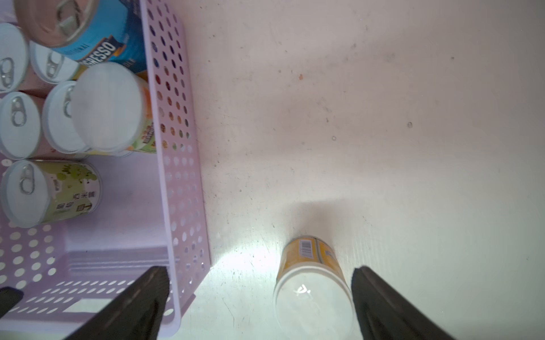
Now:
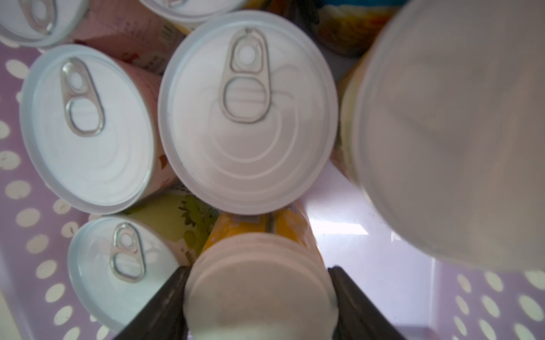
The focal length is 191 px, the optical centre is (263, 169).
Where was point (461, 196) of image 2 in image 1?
[100, 129]
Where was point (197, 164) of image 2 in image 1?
[56, 135]
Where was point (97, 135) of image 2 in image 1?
[22, 125]
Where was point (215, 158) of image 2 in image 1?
[61, 132]
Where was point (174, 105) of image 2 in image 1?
[49, 112]
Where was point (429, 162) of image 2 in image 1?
[92, 120]
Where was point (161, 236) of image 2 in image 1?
[42, 170]
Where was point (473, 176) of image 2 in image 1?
[101, 123]
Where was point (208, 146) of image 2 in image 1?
[59, 127]
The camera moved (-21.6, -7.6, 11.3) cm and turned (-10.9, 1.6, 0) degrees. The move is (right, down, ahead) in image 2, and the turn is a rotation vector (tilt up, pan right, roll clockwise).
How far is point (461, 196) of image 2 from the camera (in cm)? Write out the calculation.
Same point in image 1: (100, 129)
Lens distortion: small
Without the rotation = (100, 129) rotated by (10.9, -1.6, 0) degrees = (80, 87)
Disparity in x = 80 - 461 = -381 px
Pixels from centre = 80 - 263 = -183 px
Depth = (focal length × move right - pixels from centre × move ahead) / disparity = (191 × (-21.6) - (-183) × 11.3) / (-381) = (-4125.6 - (-2067.9)) / (-381) = -2057.7 / (-381) = 5.4 cm
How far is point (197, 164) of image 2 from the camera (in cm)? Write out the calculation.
Same point in image 1: (56, 135)
Lens distortion: small
Without the rotation = (56, 135) rotated by (10.9, -1.6, 0) degrees = (32, 94)
Disparity in x = 32 - 197 = -165 px
Pixels from centre = 32 - 263 = -231 px
Depth = (focal length × move right - pixels from centre × move ahead) / disparity = (191 × (-21.6) - (-231) × 11.3) / (-165) = (-4125.6 - (-2610.3)) / (-165) = -1515.3 / (-165) = 9.2 cm
